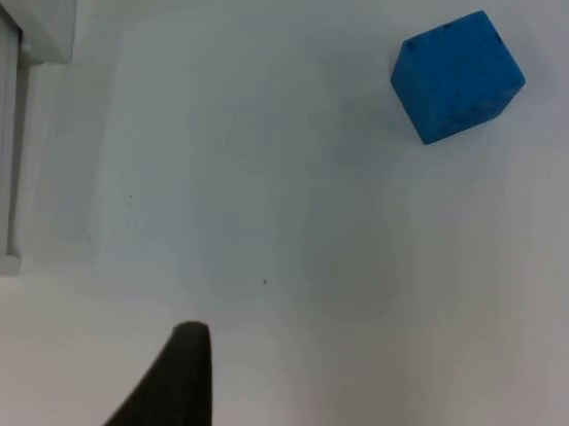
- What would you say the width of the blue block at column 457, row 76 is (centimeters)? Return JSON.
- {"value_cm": 6.8}
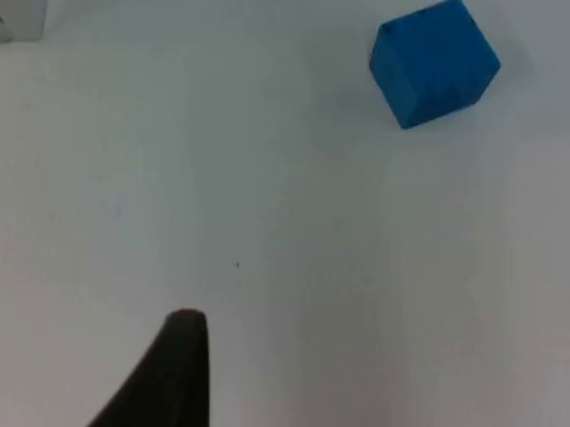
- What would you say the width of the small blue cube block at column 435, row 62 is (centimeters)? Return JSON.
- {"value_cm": 6.9}
